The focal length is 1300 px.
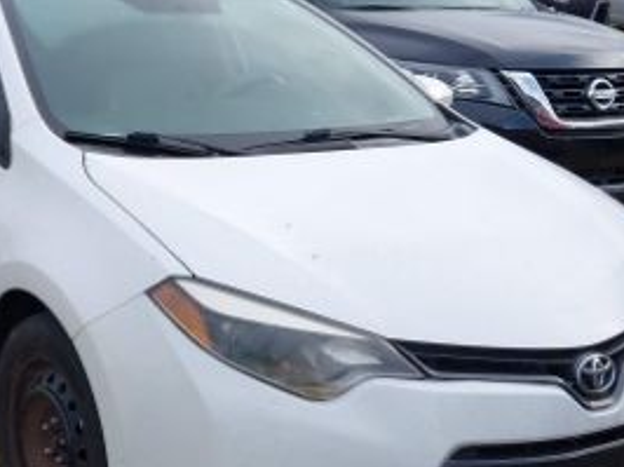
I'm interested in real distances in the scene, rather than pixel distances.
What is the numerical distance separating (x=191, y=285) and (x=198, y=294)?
3 centimetres

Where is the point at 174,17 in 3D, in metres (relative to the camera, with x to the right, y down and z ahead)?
(-0.44, -0.68, 4.10)

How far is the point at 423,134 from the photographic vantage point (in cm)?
391

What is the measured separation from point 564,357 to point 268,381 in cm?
65

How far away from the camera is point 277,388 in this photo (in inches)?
106

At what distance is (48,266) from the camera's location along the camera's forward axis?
3042 millimetres

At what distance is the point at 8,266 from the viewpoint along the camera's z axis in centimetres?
318

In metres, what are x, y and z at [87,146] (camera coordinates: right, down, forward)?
(-0.58, -0.23, 3.35)

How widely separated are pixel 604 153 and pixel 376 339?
159 inches

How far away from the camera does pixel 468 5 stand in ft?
24.8

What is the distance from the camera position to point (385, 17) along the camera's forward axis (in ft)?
23.1

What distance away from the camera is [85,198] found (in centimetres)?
310

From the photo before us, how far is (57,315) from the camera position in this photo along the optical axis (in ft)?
9.81

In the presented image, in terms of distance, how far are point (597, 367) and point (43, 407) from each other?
1.31 metres

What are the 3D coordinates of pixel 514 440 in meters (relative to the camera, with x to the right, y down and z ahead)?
(0.42, 0.43, 2.76)

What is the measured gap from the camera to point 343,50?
14.3 ft
